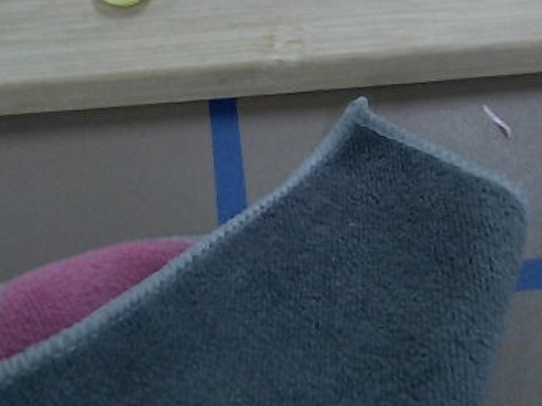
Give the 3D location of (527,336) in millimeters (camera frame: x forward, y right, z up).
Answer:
(204, 75, -39)

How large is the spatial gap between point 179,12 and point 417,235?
0.121 metres

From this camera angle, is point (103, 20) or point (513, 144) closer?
point (513, 144)

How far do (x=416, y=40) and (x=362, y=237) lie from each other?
0.078 m

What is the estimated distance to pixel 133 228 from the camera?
0.767ft

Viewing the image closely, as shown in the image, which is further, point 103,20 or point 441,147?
point 103,20

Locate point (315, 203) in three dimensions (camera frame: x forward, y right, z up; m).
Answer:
(0.226, 0.014, 0.000)

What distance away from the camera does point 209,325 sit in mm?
204

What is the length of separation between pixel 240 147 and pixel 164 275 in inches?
2.25

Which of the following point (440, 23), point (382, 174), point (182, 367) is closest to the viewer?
point (182, 367)

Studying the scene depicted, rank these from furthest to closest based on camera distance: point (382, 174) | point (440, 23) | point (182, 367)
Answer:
point (440, 23) → point (382, 174) → point (182, 367)

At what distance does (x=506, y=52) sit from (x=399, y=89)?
3.9 cm

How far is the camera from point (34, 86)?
0.250m

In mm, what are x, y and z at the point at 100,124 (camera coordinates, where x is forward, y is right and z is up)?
(257, -61, 28)

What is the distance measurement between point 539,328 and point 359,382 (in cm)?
5.9

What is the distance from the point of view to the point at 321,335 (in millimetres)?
199

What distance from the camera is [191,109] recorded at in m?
0.258

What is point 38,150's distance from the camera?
0.828 ft

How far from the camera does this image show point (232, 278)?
0.212 metres

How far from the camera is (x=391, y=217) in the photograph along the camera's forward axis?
21.8 cm

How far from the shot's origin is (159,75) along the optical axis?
24.8cm

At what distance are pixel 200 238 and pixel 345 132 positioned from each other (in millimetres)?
60
